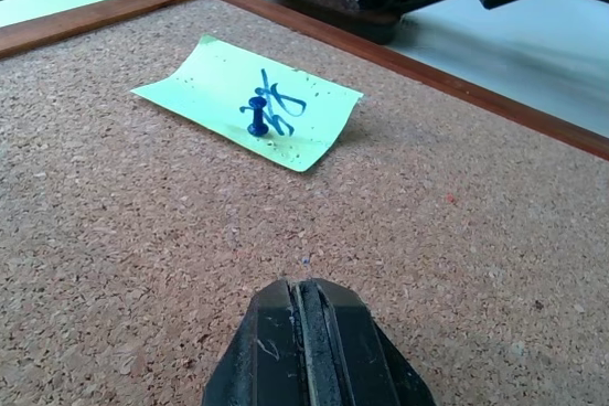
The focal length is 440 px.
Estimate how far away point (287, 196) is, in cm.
14.2
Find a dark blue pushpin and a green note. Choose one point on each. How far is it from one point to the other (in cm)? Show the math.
Dark blue pushpin: at (257, 127), depth: about 16.1 cm
Green note: at (307, 110), depth: about 17.7 cm
Offset in the image plane: about 2.4 cm
Depth offset = 17.7 - 16.1 = 1.6 cm
Straight-line distance = sqrt(offset in the image plane^2 + depth offset^2) = sqrt(2.4^2 + 1.6^2) = 2.9 cm
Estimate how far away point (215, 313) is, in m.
0.108
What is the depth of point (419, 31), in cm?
30.6
